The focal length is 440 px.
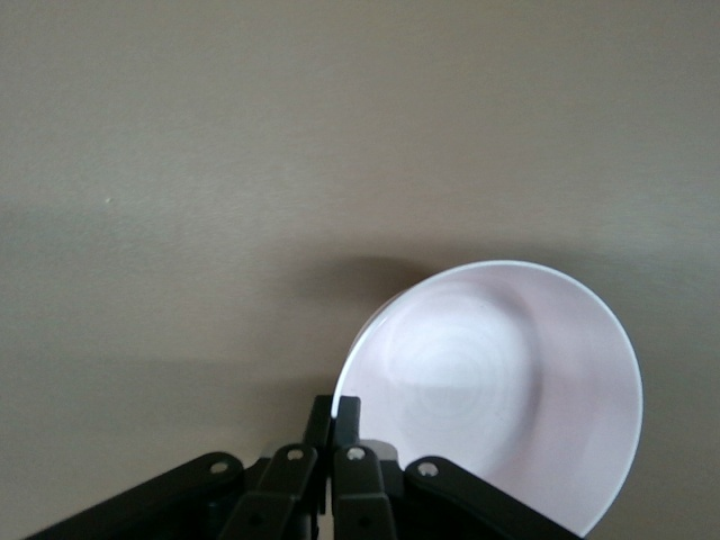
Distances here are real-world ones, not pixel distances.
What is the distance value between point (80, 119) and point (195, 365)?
0.124m

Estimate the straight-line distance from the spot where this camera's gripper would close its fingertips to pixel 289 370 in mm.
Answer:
53

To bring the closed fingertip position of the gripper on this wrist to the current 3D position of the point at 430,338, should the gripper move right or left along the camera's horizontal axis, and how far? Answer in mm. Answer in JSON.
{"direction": "right", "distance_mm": 40}

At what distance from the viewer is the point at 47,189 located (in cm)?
19.8

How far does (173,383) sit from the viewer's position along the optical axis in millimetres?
207

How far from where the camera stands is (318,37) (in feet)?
0.646

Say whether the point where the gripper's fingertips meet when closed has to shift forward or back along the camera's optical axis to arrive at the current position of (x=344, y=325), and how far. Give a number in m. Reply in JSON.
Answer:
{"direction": "forward", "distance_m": 0.043}

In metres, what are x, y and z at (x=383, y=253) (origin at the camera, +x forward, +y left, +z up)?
(0.205, -0.009, 0.010)

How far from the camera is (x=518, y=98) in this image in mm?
202

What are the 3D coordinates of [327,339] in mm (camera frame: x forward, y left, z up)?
(207, 17, -30)

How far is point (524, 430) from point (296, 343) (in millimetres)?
112

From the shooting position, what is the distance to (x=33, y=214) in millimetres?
199

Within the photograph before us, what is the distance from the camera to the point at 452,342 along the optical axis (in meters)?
0.197

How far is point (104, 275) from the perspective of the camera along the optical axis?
20.2 centimetres

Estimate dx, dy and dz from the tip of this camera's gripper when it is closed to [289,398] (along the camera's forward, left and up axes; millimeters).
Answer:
(44, 25, 3)

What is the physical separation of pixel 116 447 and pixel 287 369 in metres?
0.091

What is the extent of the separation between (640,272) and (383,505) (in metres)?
0.182

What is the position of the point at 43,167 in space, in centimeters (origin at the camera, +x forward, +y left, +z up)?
(19.7, 14.6, 4.9)

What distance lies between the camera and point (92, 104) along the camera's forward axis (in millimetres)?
196

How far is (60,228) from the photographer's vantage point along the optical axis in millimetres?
200

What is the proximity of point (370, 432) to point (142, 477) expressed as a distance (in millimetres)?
117

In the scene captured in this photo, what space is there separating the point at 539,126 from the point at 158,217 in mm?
183
